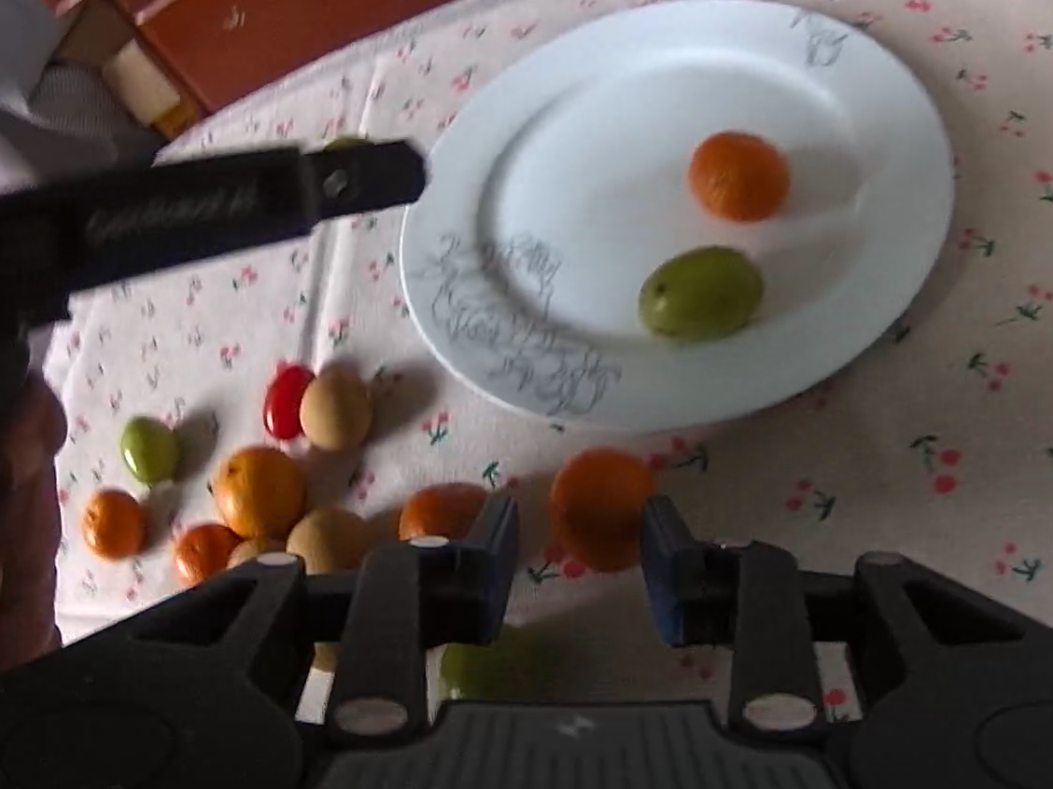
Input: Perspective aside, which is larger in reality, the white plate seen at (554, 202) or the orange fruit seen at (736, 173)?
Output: white plate
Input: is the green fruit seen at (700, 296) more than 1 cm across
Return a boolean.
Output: True
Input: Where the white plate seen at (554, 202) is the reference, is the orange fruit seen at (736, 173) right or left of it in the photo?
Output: right
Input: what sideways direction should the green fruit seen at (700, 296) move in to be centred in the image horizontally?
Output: left
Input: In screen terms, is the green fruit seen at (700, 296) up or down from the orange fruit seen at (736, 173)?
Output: down
